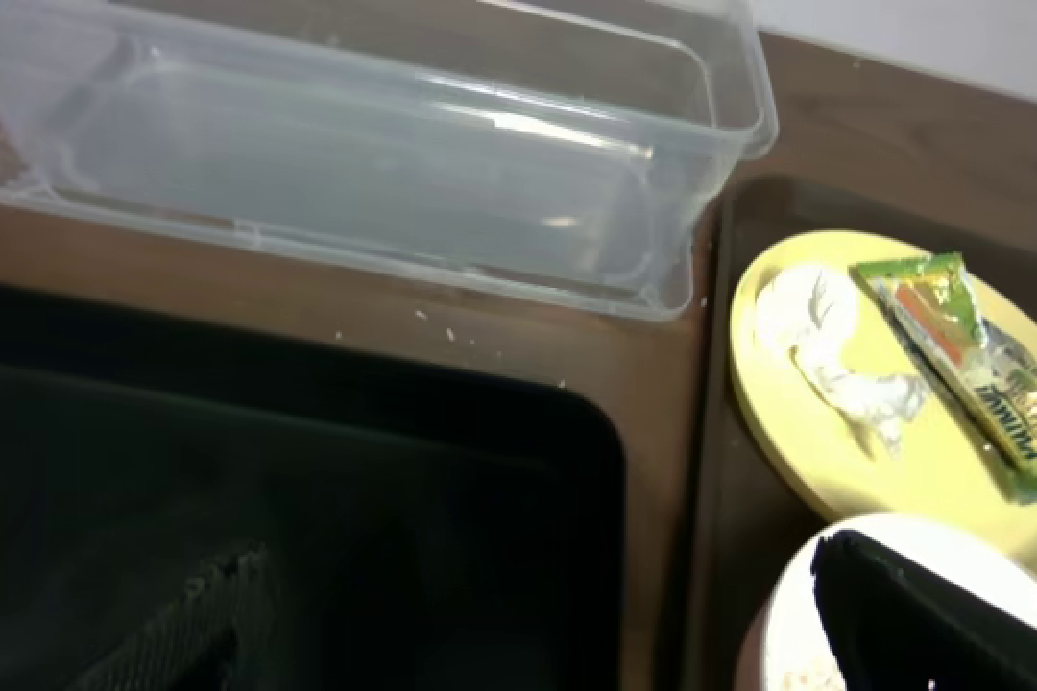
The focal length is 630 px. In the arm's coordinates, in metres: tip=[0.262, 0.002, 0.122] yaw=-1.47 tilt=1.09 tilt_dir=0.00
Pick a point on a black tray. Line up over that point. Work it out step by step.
Black tray: pixel (143, 438)
Going straight down, the gripper lands at: (454, 682)
Error right in the picture: about -0.117 m
Error up in the picture: about 0.072 m
Picture right, in the arm's axes = (cos(yaw), sin(yaw)) = (cos(-1.47), sin(-1.47)) = (0.101, -0.995)
Picture up, in the arm's axes = (-sin(yaw), cos(yaw)) = (0.995, 0.101)
Move = error right * picture right + error up * picture up = -0.117 * (0.101, -0.995) + 0.072 * (0.995, 0.101) = (0.060, 0.124) m
Target = tip + move = (0.262, 0.002) + (0.060, 0.124) = (0.322, 0.126) m
Length of the move = sqrt(0.060^2 + 0.124^2) = 0.138 m
Lined up already (within 0.02 m)? 0.138 >= 0.02, so no
